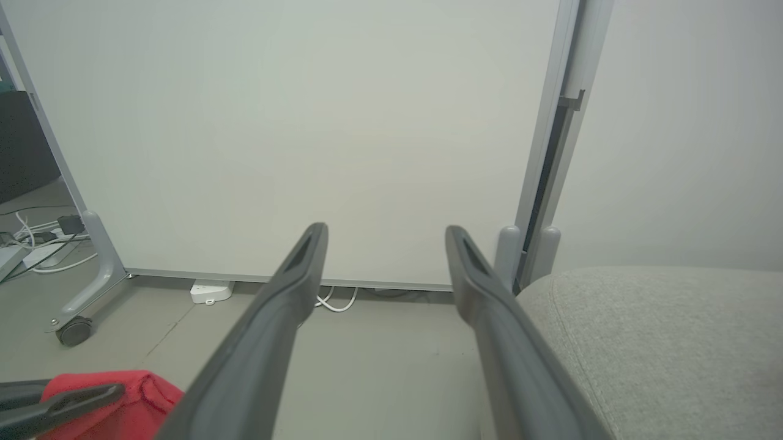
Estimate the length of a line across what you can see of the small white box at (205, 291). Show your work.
Real span ≈ 9.9 cm
Edges: (190, 291), (231, 293)
Span in pixels = sqrt((231 - 190)^2 + (293 - 291)^2) = 41 px
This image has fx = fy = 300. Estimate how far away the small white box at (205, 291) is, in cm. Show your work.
Depth = focal length * real span / span in pixels = 300 * 9.9 / 41 = 72.4 cm
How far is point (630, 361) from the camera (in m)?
0.216
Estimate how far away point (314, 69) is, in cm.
50.0
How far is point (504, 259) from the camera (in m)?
0.647
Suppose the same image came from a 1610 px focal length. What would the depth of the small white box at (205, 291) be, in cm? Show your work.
Depth = focal length * real span / span in pixels = 1610 * 9.9 / 41 = 388.8 cm
